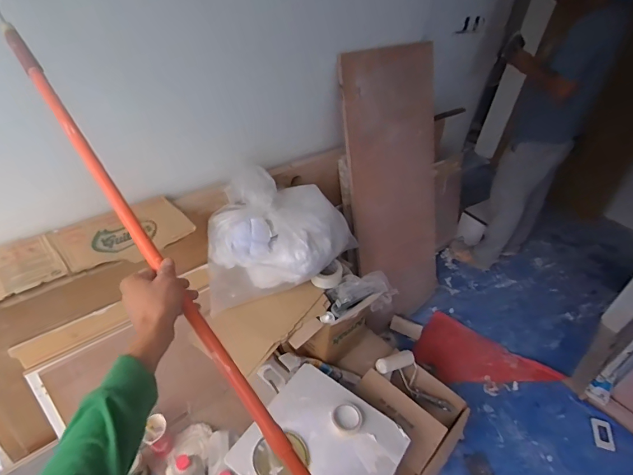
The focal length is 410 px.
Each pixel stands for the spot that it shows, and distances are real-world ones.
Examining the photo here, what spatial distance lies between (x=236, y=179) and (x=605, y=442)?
1882 millimetres

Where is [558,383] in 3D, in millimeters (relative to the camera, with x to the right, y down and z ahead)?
(1149, 694, 1938)

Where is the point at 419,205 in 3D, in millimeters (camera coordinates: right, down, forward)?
(545, -167, 2149)

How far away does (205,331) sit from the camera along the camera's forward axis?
0.557 metres

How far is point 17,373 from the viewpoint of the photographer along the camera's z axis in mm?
1168

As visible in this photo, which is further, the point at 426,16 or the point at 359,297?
the point at 426,16

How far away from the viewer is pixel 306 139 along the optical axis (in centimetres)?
156.3

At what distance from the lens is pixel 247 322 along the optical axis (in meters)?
1.390

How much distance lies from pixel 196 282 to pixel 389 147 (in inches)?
42.03

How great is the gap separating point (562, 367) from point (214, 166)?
6.245ft

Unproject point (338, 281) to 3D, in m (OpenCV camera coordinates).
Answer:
(0.080, 0.160, 1.481)

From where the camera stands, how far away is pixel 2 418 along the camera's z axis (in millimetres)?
1230

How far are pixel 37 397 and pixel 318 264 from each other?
938 mm

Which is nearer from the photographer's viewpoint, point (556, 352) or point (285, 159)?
point (285, 159)

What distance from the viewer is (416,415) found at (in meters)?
1.412

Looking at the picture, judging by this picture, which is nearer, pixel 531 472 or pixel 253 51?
pixel 253 51

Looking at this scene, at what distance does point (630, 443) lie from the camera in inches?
69.10

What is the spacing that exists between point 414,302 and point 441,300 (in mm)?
159

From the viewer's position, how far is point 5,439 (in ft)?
4.243

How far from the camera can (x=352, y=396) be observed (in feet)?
4.411

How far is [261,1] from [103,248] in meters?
0.886

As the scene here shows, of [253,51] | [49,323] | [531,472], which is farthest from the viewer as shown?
[531,472]

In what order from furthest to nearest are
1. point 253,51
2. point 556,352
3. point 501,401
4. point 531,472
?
point 556,352
point 501,401
point 531,472
point 253,51
